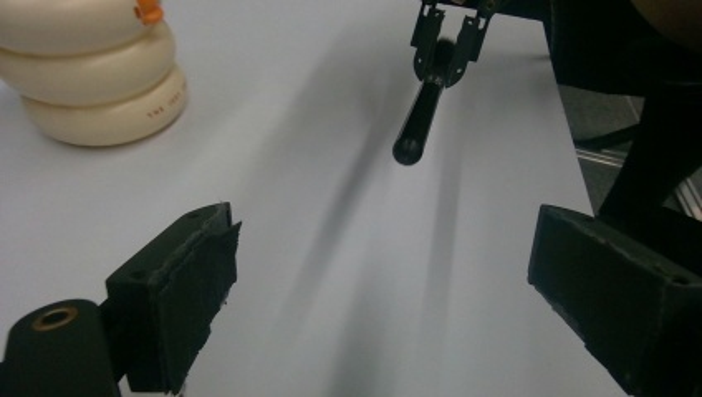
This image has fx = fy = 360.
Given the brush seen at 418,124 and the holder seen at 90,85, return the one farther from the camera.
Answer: the holder
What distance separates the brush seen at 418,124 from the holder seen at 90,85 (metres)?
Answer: 0.195 metres
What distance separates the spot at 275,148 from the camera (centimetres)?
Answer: 26.2 centimetres
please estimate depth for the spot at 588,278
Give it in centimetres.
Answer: 7.8 centimetres
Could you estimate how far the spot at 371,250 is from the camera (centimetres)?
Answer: 21.4 centimetres
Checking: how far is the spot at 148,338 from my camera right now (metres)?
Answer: 0.063 metres
